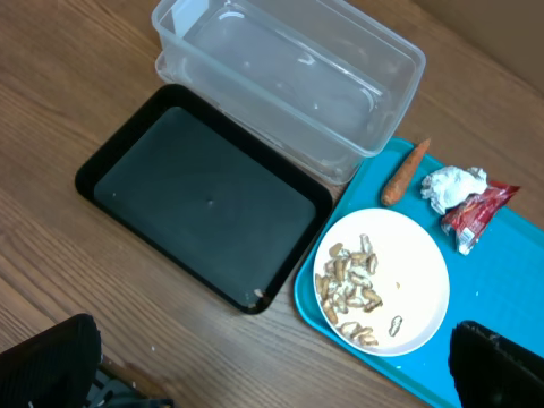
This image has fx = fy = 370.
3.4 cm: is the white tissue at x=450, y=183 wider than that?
Yes.
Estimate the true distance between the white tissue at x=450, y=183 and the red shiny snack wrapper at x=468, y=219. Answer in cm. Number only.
5.7
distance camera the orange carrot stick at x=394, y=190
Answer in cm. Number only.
50.4
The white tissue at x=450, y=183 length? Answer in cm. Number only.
8.8
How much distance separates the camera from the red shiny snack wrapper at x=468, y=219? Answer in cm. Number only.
51.4
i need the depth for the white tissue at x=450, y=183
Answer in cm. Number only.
51.2
